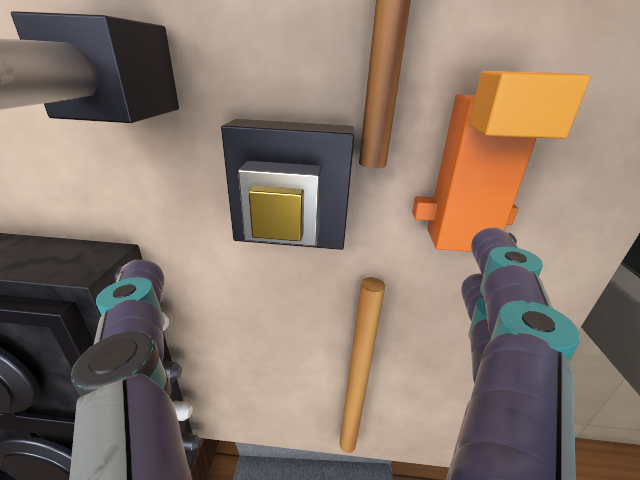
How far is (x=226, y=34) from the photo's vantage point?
280 millimetres

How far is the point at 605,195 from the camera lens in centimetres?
32.1

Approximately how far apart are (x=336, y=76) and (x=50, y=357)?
0.468m

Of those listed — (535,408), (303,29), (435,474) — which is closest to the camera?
(535,408)

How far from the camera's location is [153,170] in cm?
35.1

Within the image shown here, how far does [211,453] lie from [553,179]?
172.1 centimetres

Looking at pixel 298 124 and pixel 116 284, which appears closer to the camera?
pixel 116 284

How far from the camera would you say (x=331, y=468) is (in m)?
1.103

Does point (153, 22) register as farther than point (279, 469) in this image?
No

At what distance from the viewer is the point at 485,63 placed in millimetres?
274

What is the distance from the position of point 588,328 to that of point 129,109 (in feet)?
2.275

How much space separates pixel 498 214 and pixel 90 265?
437mm

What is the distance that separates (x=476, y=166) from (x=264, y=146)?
188mm

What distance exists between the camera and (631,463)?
1.573m

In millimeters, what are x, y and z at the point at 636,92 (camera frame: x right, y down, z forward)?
(276, -129, 275)

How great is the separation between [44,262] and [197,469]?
1341 mm

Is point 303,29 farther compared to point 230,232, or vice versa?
point 230,232

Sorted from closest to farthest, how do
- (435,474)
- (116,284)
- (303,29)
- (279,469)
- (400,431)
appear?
1. (116,284)
2. (303,29)
3. (400,431)
4. (279,469)
5. (435,474)

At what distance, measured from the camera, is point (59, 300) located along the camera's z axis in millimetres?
337

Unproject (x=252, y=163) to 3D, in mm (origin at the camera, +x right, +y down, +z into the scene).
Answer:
(-59, -67, 274)

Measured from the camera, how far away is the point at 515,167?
27.2 centimetres

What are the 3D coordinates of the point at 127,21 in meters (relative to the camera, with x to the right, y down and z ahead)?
(-0.142, -0.162, 0.233)

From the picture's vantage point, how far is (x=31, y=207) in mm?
391
